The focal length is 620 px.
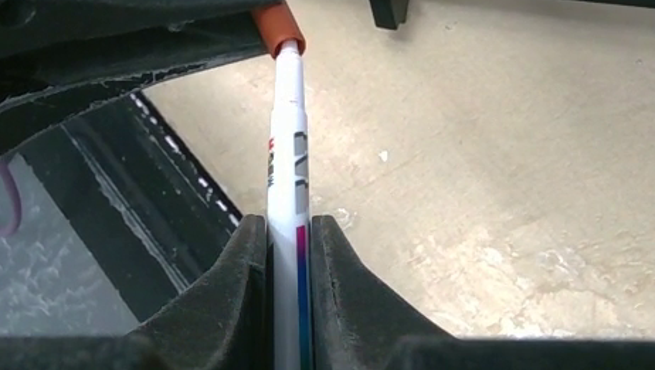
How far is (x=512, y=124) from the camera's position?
331 millimetres

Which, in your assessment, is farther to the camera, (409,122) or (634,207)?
(409,122)

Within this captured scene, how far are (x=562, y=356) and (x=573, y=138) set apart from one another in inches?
12.20

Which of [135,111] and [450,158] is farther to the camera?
[135,111]

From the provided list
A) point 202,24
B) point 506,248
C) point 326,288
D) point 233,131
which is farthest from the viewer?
point 233,131

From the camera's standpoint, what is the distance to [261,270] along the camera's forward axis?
0.104m

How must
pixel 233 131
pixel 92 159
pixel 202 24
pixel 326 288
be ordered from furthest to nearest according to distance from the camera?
pixel 92 159
pixel 233 131
pixel 202 24
pixel 326 288

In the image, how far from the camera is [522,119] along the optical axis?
329mm

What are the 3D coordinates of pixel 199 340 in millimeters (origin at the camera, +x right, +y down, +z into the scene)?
(-16, 19, 75)

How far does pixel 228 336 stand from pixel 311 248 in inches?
1.69

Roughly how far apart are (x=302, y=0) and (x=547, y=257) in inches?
7.98

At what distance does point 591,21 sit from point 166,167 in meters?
0.274

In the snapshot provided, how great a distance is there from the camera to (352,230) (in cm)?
37.4

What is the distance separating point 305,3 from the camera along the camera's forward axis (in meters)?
0.369

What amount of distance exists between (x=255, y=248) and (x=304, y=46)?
0.273ft

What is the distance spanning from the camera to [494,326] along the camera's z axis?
347 mm

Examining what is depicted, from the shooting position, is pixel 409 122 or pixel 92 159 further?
pixel 92 159

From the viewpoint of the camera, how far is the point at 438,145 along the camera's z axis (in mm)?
348

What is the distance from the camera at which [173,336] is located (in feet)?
0.248

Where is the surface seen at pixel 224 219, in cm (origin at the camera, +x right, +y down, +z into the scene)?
(-6.8, 2.2, 40.4)

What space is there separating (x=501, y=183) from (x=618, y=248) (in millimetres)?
66

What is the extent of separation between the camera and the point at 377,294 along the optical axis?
9.5 cm

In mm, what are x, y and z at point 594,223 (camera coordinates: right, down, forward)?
(136, 19, 322)
